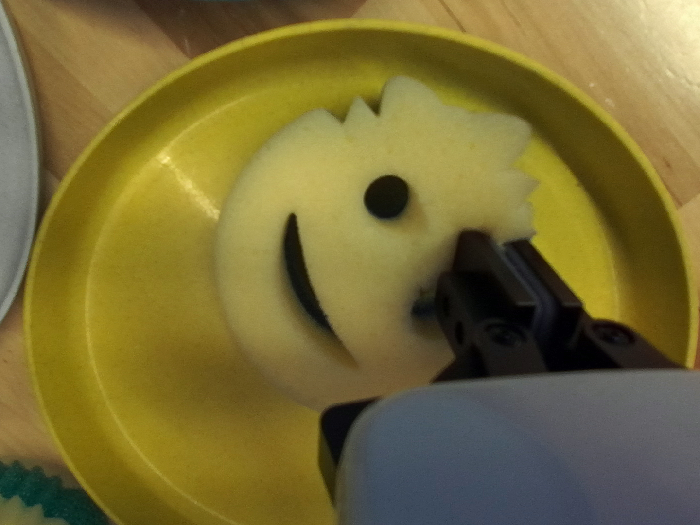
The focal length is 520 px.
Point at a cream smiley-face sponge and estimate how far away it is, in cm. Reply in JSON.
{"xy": [362, 190], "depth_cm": 16.0}
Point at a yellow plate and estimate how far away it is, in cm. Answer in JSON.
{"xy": [187, 444], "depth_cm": 24.2}
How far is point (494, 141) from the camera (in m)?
0.151
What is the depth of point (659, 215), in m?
0.172
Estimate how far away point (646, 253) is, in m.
0.186
